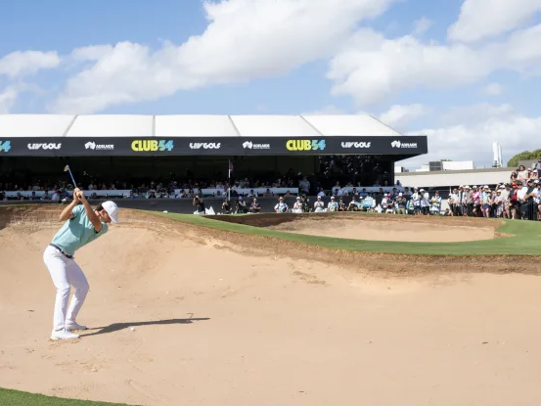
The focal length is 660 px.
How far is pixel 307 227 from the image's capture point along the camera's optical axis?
22.9 metres

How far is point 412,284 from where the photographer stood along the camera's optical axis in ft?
35.8

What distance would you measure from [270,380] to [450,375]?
1961mm

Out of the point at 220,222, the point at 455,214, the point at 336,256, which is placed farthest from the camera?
the point at 455,214

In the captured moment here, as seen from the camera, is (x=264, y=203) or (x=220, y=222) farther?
(x=264, y=203)

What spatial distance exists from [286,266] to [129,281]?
345cm

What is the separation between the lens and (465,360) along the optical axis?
756 cm

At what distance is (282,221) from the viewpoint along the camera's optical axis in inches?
907

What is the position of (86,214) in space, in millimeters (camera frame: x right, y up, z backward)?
(-2620, -168, -9612)

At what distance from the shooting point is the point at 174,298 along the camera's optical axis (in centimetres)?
1215

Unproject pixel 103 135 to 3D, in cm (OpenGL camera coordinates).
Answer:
(-1087, 440, -4381)

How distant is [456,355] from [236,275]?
5.54 metres

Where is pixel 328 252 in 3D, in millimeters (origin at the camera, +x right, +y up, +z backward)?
(1072, -926, -12206)

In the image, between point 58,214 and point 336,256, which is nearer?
point 336,256

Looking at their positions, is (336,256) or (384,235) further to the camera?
(384,235)

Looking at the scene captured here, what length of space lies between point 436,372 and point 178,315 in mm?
4870

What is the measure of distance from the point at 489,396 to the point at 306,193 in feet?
120

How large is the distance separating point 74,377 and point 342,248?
6.06 m

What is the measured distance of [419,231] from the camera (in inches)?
839

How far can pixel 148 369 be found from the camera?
25.3 ft

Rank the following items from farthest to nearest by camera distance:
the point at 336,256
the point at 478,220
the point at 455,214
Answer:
the point at 455,214, the point at 478,220, the point at 336,256

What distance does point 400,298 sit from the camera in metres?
10.6

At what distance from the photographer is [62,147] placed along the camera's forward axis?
41700mm
